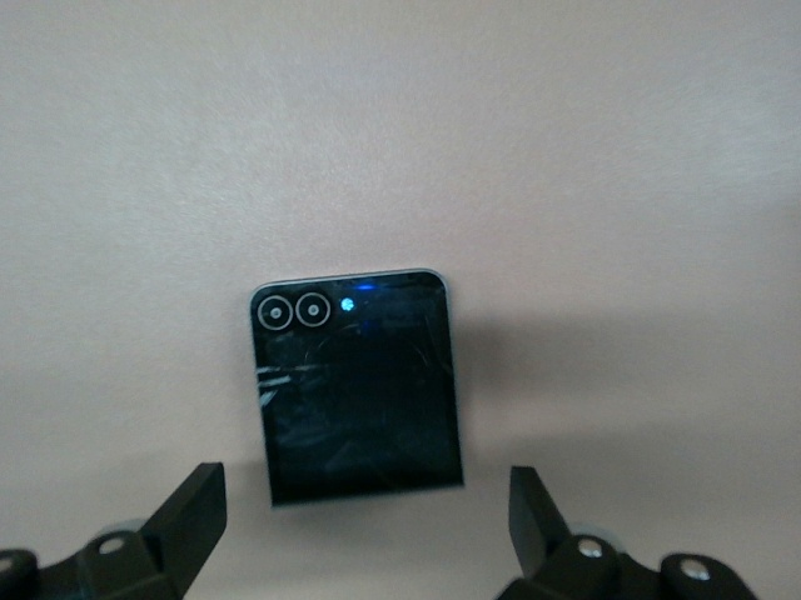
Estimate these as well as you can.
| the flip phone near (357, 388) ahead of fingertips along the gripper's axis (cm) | 2.3 |
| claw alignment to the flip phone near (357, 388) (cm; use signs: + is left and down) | [0.7, -2.5] |
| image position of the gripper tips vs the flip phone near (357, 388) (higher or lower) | lower |
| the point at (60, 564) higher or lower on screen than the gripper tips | lower |
